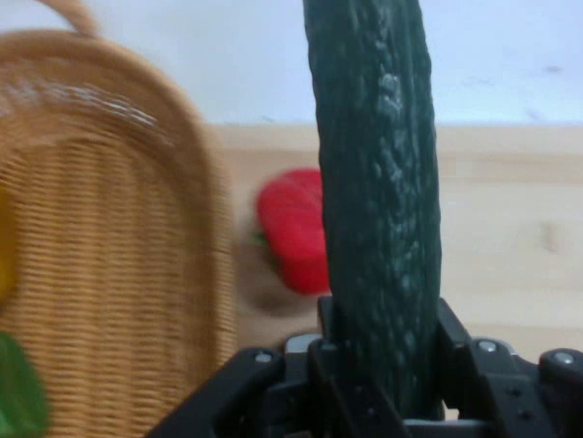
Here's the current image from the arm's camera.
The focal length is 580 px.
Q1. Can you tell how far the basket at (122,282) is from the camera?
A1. 40.0 cm

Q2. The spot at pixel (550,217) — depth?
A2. 39.9 cm

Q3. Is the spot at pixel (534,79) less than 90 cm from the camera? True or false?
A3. true

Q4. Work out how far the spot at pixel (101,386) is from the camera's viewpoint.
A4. 38.1 cm

